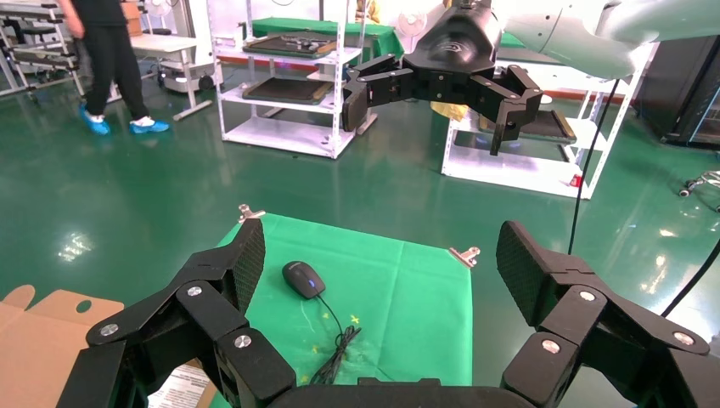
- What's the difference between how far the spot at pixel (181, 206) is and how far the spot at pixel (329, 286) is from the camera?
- Approx. 128 cm
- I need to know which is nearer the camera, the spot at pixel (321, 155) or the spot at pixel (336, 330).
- The spot at pixel (336, 330)
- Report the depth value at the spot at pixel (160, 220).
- Approx. 195 cm
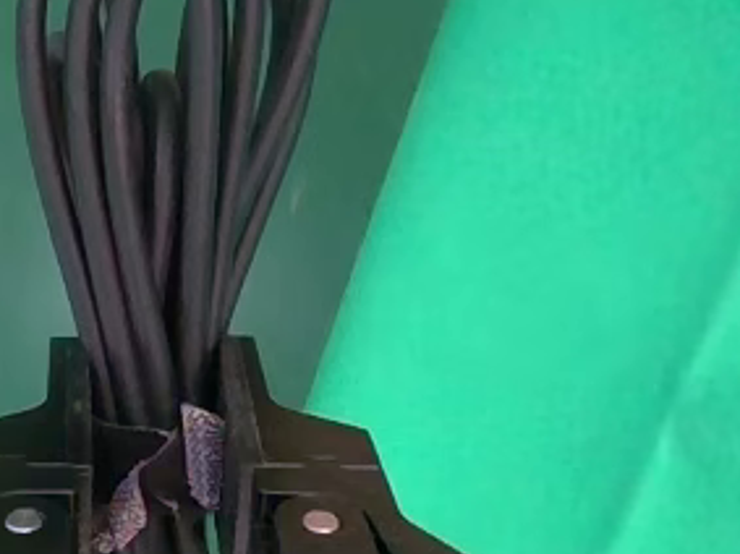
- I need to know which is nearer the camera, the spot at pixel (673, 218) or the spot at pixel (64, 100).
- The spot at pixel (64, 100)
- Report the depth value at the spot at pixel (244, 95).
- Approx. 16 cm
